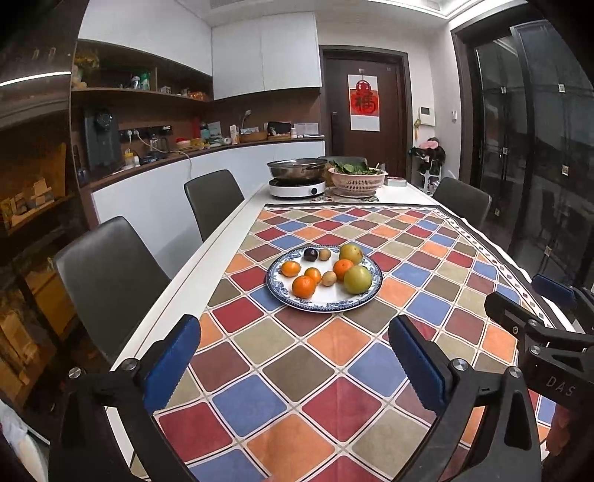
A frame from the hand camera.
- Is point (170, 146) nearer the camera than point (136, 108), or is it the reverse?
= point (136, 108)
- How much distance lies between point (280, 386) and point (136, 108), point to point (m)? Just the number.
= 1.833
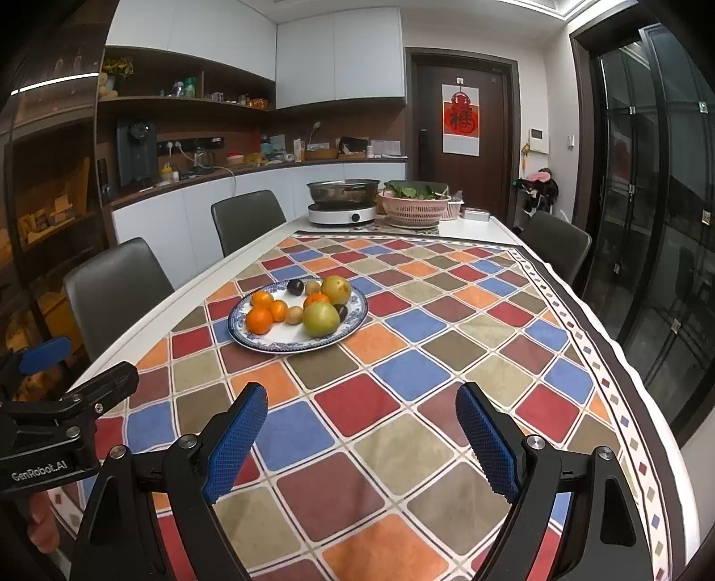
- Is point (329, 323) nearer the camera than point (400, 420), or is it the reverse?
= point (400, 420)
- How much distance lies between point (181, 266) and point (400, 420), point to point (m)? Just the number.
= 1.180
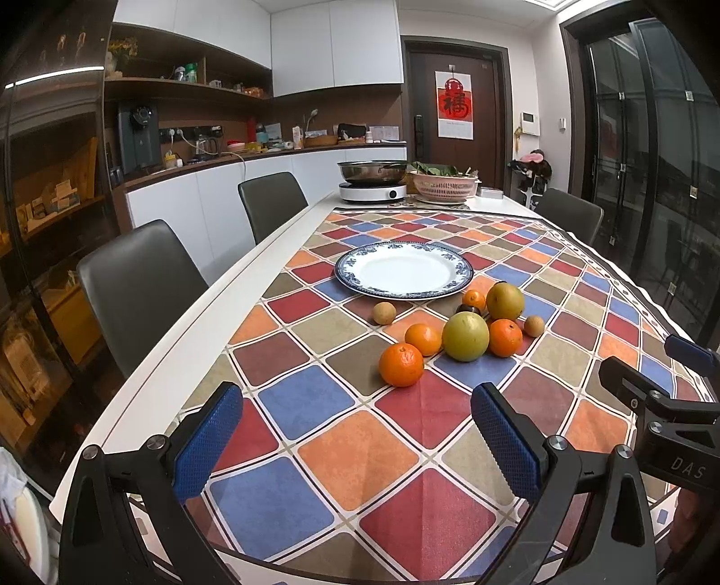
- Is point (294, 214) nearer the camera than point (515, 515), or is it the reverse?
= point (515, 515)
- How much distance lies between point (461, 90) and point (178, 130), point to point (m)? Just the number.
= 2.275
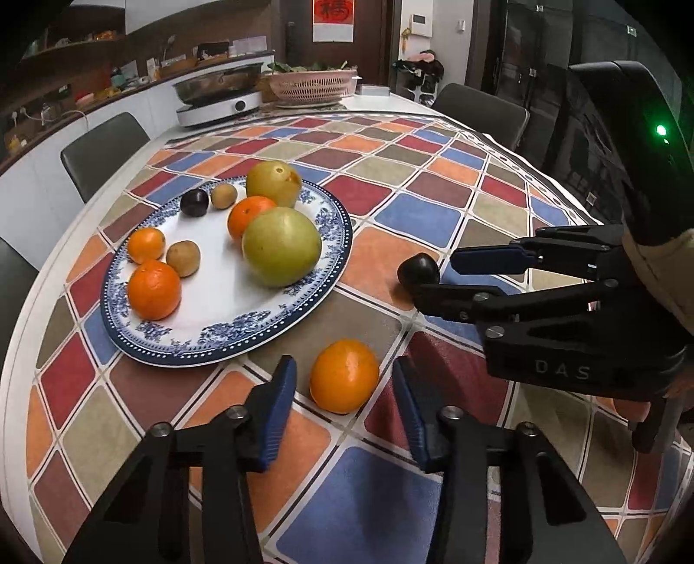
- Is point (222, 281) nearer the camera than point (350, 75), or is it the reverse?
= point (222, 281)
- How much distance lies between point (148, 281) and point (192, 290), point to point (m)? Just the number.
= 0.037
